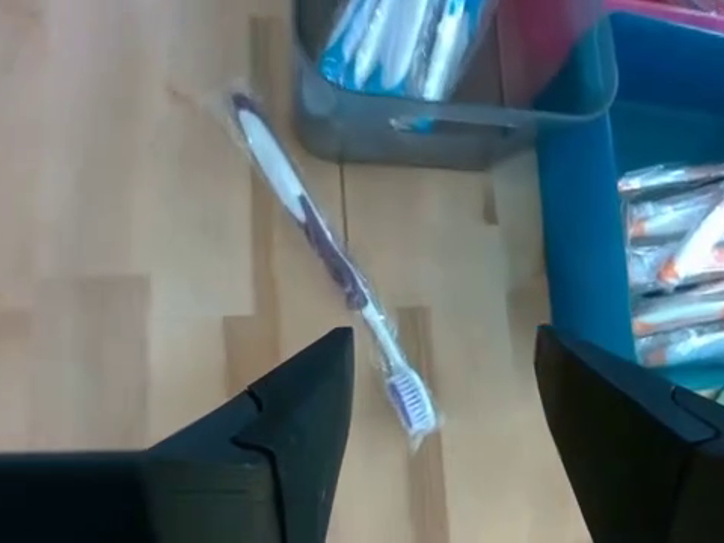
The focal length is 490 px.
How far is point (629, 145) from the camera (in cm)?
31.3
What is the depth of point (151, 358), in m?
0.211
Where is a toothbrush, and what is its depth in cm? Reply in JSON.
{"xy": [409, 397], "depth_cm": 23.1}
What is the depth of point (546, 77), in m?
0.269
